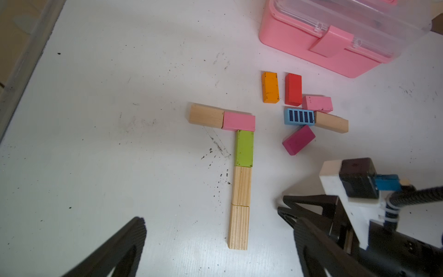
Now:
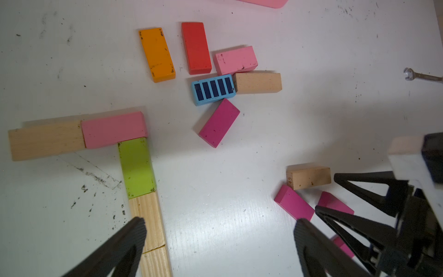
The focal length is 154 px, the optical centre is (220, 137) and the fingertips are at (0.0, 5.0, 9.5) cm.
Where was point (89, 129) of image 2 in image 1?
[227, 117]
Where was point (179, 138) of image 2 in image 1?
[270, 141]
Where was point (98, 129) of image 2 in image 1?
[231, 118]
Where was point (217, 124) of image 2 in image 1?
[298, 139]
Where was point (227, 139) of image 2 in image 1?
[301, 153]
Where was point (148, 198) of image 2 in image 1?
[247, 170]
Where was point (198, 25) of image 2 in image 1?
[298, 76]
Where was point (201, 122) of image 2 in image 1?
[286, 135]
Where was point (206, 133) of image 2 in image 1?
[288, 144]
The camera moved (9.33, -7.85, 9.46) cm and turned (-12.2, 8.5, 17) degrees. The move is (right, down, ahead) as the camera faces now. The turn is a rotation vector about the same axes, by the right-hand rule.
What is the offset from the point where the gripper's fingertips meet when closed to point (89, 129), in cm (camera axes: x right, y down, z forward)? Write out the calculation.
In image 1: (227, 117)
Lens distortion: small
Corrected for the turn = (227, 117) rotated by (12.2, -8.5, -17) degrees = (192, 85)
Shift in x = 192 - 89 = 103 px
Pixels from centre = 192 - 220 = -28 px
Depth = (focal length * move right - pixels from centre * move ahead) / shift = (154 * 9.33 - (-28) * 9.46) / 103 = (1436.82 - (-264.88)) / 103 = 1701.7 / 103 = 16.5 cm
Right of the camera = (x - centre x) * depth / focal length = (89 - 220) * 16.5 / 154 = -14.0 cm
Down from the camera = (y - centre y) * depth / focal length = (129 - 137) * 16.5 / 154 = -0.9 cm
Offset = (right, down, depth) - fingertips = (-14.0, -0.9, 16.5) - (0.0, 5.0, 9.5) = (-14.0, -5.9, 7.0) cm
If I closed now, would that point be between the fingertips? no
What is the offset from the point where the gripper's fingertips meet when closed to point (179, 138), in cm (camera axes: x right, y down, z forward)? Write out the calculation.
In image 1: (270, 141)
Lens distortion: small
Corrected for the turn = (270, 141) rotated by (12.2, -8.5, -17) degrees = (241, 97)
Shift in x = 241 - 179 = 62 px
Pixels from centre = 241 - 220 = 21 px
Depth = (focal length * move right - pixels from centre * move ahead) / shift = (154 * 9.33 - 21 * 9.46) / 62 = (1436.82 - 198.66) / 62 = 1238.16 / 62 = 20.0 cm
Right of the camera = (x - centre x) * depth / focal length = (179 - 220) * 20.0 / 154 = -5.3 cm
Down from the camera = (y - centre y) * depth / focal length = (138 - 137) * 20.0 / 154 = 0.1 cm
Offset = (right, down, depth) - fingertips = (-5.3, 0.1, 20.0) - (0.0, 5.0, 9.5) = (-5.3, -4.9, 10.5) cm
If I closed now, would that point be between the fingertips? no
